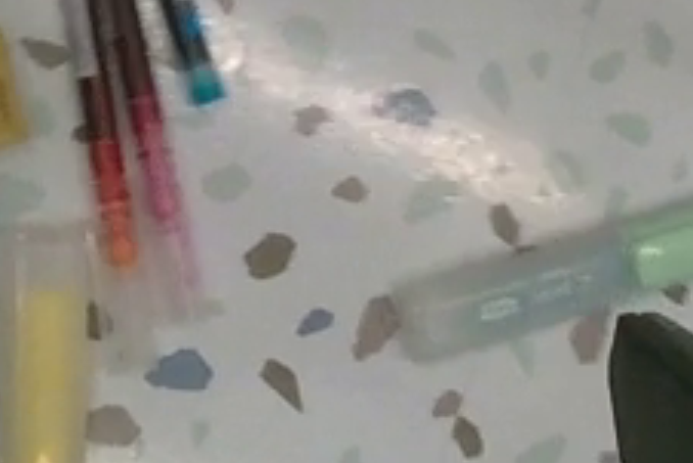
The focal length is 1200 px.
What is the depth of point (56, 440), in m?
0.321
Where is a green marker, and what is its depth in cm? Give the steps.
Location: (568, 277)
Edges: (559, 234), (584, 313)
Size in the image = √((584 − 559)² + (313 − 234)²) = 83 px
Physical size ≈ 2.5 cm
Distance = focal length × physical size / size in the image = 1200 × 2.5 / 83 = 36.1 cm
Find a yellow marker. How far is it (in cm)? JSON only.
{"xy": [41, 452], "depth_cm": 31.9}
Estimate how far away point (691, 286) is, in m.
0.391
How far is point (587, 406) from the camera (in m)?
0.380
